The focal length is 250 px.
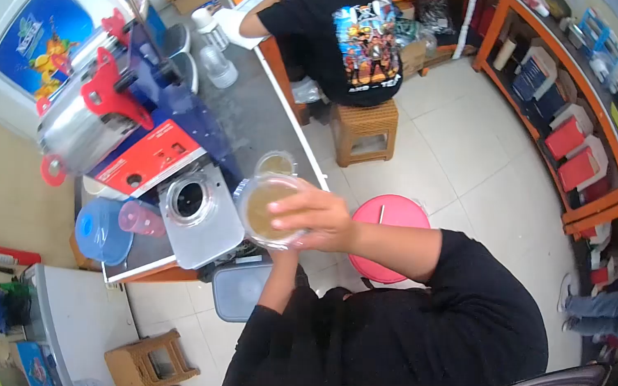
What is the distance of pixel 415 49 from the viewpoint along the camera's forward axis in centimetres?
128.0

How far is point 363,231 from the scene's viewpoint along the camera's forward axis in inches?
14.07

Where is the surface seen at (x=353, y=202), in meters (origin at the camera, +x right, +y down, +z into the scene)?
(0.248, 0.054, 1.386)

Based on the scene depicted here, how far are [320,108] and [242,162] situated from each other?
1.03 metres

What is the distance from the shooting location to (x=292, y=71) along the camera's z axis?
1.34 m

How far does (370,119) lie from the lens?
3.650ft

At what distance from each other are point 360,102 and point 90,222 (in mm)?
1150

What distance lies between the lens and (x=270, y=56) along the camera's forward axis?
97.6 cm

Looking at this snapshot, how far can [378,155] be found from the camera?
1.39 m

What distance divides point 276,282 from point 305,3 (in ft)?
2.87

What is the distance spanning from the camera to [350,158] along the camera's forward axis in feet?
4.71

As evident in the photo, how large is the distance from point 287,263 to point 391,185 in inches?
43.39

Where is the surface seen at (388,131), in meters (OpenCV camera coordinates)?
(0.396, -0.298, 1.179)

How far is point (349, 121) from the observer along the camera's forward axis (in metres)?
1.12

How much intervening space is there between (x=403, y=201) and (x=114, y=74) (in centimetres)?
97.0

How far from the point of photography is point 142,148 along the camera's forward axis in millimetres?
360

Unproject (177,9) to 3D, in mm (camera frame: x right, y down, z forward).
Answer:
(-671, -982, 948)

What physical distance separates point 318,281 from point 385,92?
95.2 cm
